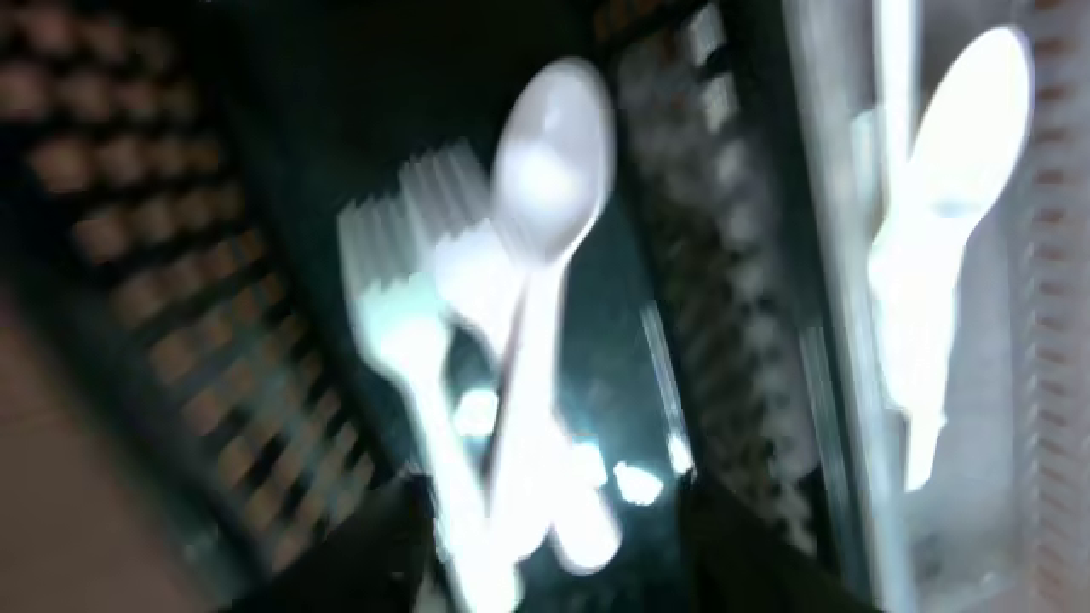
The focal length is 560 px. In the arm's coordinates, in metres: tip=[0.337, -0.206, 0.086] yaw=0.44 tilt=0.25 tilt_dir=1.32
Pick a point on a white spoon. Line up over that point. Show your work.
White spoon: at (975, 126)
Going straight down, the gripper lands at: (503, 340)
Gap right in the picture ≈ 0.144 m
Gap up in the picture ≈ 0.068 m
Picture right, in the arm's axes = (cos(yaw), sin(yaw)) = (cos(0.44), sin(0.44)) = (0.905, 0.426)
Picture up, in the arm's axes = (-sin(yaw), cos(yaw)) = (-0.426, 0.905)
Move = gap right × picture right + gap up × picture up = 0.144 × (0.905, 0.426) + 0.068 × (-0.426, 0.905) = (0.101, 0.123) m
Target = tip + move = (0.337, -0.206) + (0.101, 0.123) = (0.438, -0.083) m
Length of the move = √(0.101² + 0.123²) = 0.159 m
Lined up before the move (within 0.02 m)? 0.159 ≥ 0.02, so no
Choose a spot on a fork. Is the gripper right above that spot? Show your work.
Fork: at (402, 334)
Going straight down, the gripper lands at: (503, 340)
Gap right in the picture ≈ -0.031 m
Gap up in the picture ≈ 0.004 m
Picture right, in the arm's axes = (cos(yaw), sin(yaw)) = (cos(0.44), sin(0.44)) = (0.905, 0.426)
Picture up, in the arm's axes = (-sin(yaw), cos(yaw)) = (-0.426, 0.905)
Move = gap right × picture right + gap up × picture up = -0.031 × (0.905, 0.426) + 0.004 × (-0.426, 0.905) = (-0.030, -0.010) m
Target = tip + move = (0.337, -0.206) + (-0.030, -0.010) = (0.307, -0.216) m
Length of the move = √((-0.030)² + (-0.010)²) = 0.032 m
Lined up (within 0.02 m)? 0.032 ≥ 0.02, so no
